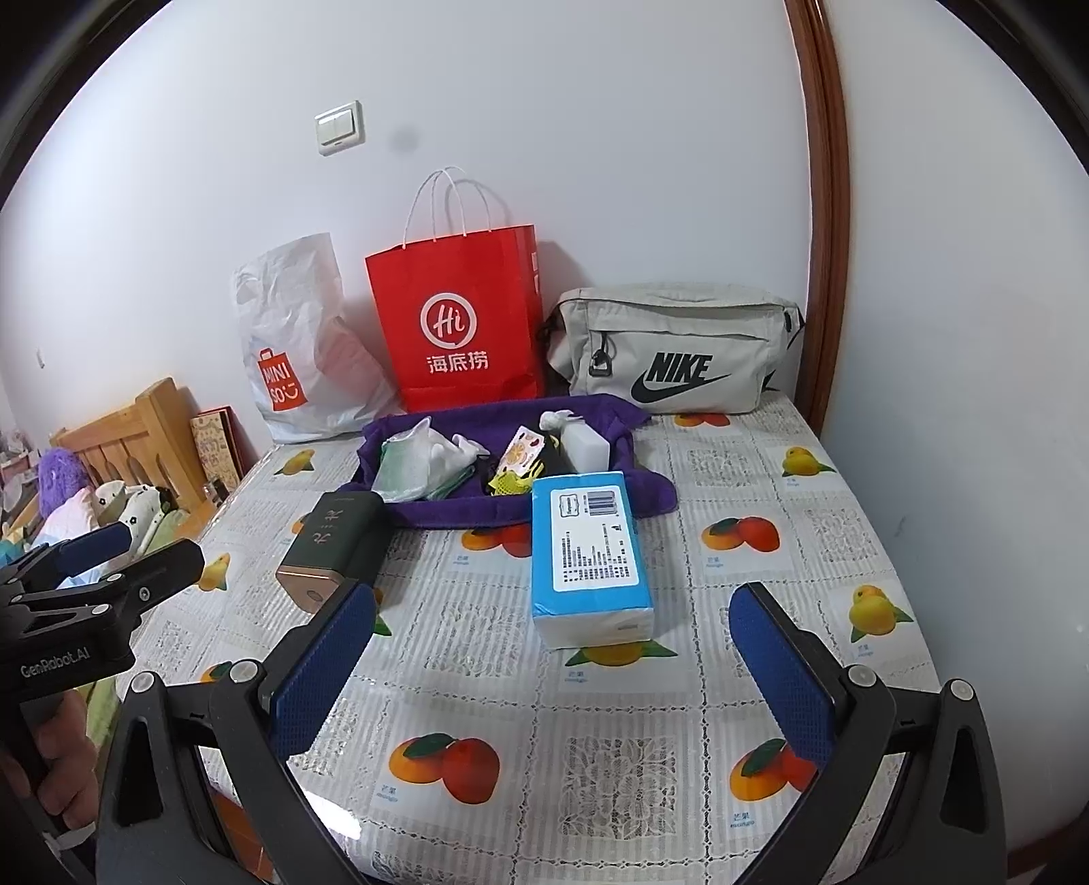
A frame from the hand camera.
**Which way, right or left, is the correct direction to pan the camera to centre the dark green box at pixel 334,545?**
Left.

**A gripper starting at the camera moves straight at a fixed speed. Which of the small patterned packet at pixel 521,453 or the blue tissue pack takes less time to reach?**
The blue tissue pack.

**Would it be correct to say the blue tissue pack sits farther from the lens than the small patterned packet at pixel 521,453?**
No.

